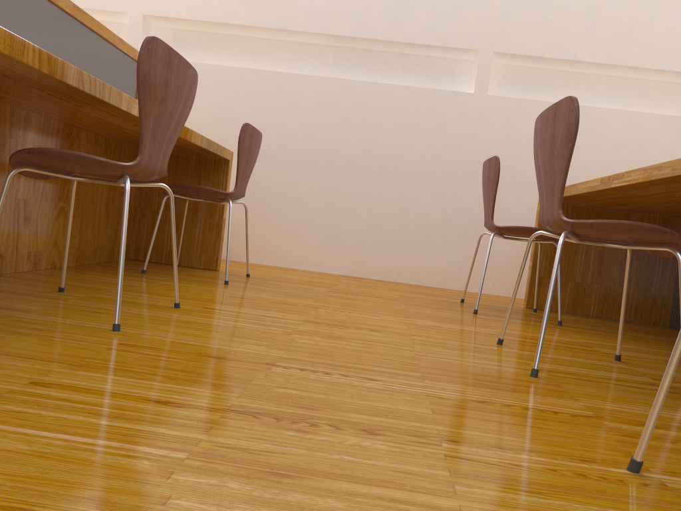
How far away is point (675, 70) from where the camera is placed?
11.5 ft

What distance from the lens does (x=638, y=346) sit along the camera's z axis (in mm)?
2165

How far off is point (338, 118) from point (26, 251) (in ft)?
6.85

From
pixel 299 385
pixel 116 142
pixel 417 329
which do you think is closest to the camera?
pixel 299 385

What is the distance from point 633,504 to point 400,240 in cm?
294

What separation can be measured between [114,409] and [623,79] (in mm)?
3835

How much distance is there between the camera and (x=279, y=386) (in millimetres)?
1072

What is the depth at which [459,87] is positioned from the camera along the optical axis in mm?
3817

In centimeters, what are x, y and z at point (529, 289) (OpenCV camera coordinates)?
(98, 17, 305)

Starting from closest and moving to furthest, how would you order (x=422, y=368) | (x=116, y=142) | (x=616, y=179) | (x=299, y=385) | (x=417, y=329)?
(x=299, y=385) → (x=422, y=368) → (x=417, y=329) → (x=616, y=179) → (x=116, y=142)

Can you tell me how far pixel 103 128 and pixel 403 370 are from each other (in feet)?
5.14

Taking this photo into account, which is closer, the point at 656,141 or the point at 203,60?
the point at 656,141

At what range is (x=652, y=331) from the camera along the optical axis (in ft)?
9.02

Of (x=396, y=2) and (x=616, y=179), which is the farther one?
(x=396, y=2)

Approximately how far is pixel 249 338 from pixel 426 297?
168cm

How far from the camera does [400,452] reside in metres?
0.82

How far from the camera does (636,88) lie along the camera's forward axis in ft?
12.3

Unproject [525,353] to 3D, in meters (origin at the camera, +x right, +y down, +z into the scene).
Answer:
(0.54, 0.29, 1.73)

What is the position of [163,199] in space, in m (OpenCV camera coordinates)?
(-0.76, -0.24, 2.52)

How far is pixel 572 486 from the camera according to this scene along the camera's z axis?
779 millimetres

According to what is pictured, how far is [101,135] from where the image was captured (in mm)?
2512

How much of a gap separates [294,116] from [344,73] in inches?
19.3
